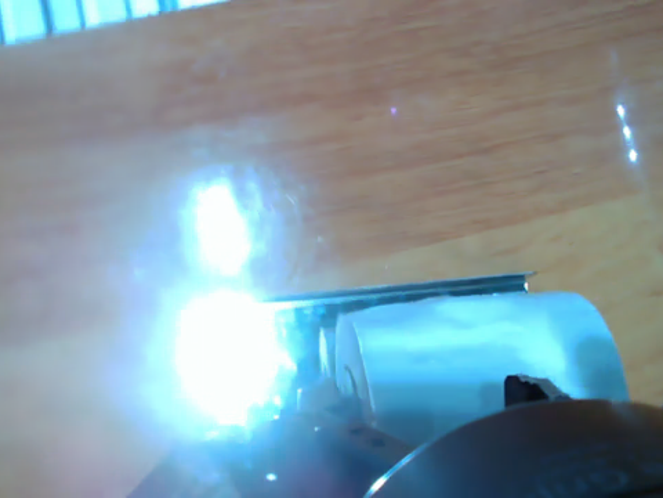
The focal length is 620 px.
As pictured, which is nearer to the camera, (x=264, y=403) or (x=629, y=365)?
(x=264, y=403)

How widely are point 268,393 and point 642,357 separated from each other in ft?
0.721

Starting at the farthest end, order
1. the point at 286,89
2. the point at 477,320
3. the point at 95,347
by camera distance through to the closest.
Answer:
the point at 286,89 > the point at 95,347 > the point at 477,320

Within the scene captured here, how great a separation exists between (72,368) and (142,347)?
3.9 cm

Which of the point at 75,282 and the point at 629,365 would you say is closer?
the point at 75,282

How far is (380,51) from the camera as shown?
372 millimetres

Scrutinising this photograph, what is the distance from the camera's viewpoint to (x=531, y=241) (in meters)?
0.373

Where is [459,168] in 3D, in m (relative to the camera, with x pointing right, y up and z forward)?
(0.075, 0.048, 0.372)

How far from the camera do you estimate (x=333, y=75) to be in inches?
14.49

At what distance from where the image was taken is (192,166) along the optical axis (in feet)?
1.162

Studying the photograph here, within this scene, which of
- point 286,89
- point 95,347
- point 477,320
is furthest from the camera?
point 286,89

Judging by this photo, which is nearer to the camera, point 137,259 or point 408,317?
point 408,317

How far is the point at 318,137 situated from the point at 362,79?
44 millimetres

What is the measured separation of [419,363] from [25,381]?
0.219m

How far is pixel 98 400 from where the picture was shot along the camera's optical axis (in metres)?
0.337

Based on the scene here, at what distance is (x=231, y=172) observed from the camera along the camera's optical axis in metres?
0.356

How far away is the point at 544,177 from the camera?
377 mm

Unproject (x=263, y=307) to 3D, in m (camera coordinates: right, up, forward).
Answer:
(-0.038, -0.033, 0.349)

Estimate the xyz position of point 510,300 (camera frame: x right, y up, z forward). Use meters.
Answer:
(0.079, -0.023, 0.281)

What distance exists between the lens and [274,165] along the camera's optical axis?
1.179 feet

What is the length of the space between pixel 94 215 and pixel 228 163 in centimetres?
8.0

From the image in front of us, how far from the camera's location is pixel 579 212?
1.239ft

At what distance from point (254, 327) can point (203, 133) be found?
114 millimetres
